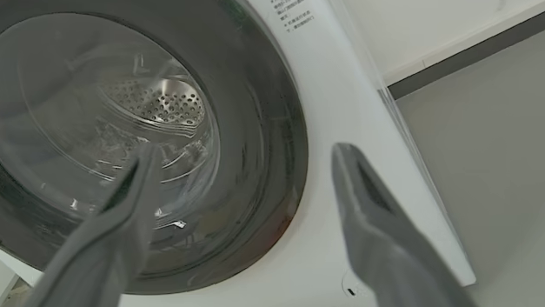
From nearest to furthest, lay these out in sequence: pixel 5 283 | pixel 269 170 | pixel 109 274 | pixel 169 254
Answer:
1. pixel 109 274
2. pixel 269 170
3. pixel 169 254
4. pixel 5 283

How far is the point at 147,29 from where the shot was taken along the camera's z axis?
406 mm

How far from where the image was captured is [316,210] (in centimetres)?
55.4

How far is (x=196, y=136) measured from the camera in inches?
21.41

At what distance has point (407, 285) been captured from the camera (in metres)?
0.076

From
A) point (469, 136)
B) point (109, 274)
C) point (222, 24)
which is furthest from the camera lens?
point (469, 136)

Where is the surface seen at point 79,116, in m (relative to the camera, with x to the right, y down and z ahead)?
(-0.252, -0.047, 0.536)

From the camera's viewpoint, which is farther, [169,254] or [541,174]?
[541,174]

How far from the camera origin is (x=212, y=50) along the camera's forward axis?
0.403m

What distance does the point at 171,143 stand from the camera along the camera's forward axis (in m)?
0.552

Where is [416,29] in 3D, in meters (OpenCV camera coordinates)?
(0.330, -0.289, 1.009)

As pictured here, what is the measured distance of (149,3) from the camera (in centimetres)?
37.9

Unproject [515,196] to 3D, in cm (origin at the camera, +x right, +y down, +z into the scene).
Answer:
(39.4, 6.9, 73.5)

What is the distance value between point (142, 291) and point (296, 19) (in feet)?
1.409

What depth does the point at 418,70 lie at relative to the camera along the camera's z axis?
1.058 metres

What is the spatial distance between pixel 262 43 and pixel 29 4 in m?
0.237

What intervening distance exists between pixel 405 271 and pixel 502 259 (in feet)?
2.226

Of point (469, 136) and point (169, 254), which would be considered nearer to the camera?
point (169, 254)

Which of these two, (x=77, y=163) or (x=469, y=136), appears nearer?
(x=77, y=163)

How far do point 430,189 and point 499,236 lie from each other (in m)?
0.242

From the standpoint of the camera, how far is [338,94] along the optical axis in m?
0.459

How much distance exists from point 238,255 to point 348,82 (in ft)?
0.840

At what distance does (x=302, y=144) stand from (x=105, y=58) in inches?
9.77
